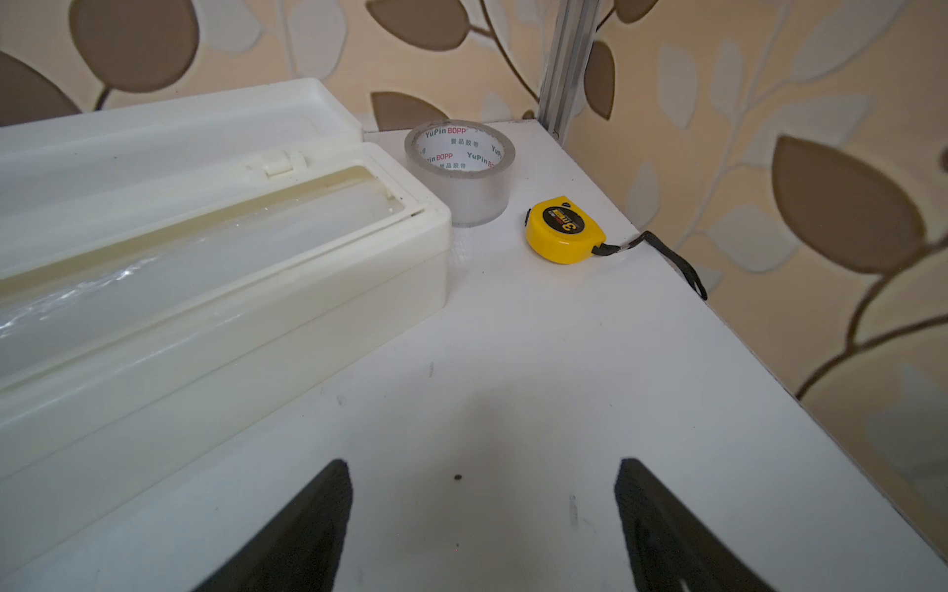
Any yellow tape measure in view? yes
